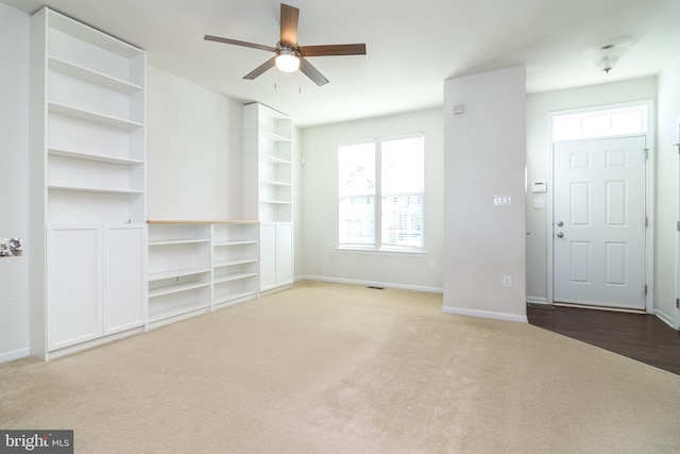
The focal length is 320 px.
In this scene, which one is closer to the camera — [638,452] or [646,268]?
[638,452]

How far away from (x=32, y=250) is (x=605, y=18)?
5.21m

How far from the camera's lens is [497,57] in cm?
346

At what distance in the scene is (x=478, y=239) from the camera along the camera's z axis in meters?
3.89

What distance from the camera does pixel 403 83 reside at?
414 cm

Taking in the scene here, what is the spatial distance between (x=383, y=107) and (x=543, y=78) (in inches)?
84.0

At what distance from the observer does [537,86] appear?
13.9ft

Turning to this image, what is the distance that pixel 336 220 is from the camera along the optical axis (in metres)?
6.02

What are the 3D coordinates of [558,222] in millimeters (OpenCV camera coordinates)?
(2976, -58, 4418)

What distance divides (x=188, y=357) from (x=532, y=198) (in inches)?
181

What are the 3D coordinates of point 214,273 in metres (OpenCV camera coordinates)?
(-1.73, 0.64, 4.45)

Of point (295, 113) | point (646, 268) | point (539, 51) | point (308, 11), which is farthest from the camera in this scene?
point (295, 113)

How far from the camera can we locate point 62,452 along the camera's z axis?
5.18ft

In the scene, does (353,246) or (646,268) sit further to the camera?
(353,246)

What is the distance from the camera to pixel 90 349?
2.84 m

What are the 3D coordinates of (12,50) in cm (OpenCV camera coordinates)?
(-268, -144, 265)

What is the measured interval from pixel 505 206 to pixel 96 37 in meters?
4.48

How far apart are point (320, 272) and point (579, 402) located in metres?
4.59

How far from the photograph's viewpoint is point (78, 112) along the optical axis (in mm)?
2852

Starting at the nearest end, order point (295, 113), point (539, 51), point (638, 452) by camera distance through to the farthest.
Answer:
1. point (638, 452)
2. point (539, 51)
3. point (295, 113)

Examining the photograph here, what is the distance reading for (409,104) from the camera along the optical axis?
16.3 ft

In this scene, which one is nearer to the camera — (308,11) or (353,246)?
(308,11)

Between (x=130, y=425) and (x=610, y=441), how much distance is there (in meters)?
2.51
